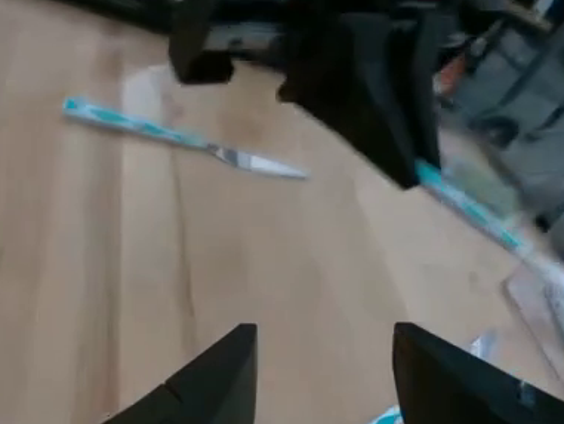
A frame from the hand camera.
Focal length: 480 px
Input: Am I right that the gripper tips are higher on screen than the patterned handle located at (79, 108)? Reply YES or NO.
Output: NO
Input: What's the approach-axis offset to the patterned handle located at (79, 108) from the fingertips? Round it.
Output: 33 cm
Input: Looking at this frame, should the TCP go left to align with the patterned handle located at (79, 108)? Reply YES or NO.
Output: YES
